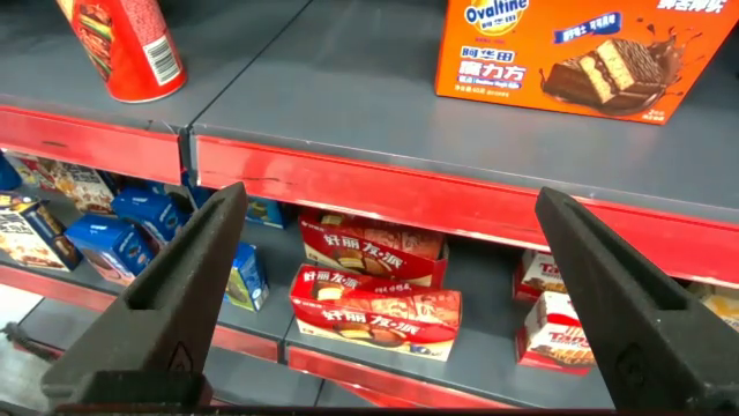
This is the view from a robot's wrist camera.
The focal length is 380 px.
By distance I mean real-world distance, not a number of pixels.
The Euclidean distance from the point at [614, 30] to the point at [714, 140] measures 4.5 inches.
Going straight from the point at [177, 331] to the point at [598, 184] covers 10.1 inches.
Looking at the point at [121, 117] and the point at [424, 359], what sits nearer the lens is the point at [121, 117].
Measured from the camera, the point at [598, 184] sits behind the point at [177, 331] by 6.6 inches.
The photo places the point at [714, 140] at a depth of 10.8 inches.
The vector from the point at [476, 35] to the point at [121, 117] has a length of 11.7 inches.
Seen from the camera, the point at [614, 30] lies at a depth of 9.9 inches.
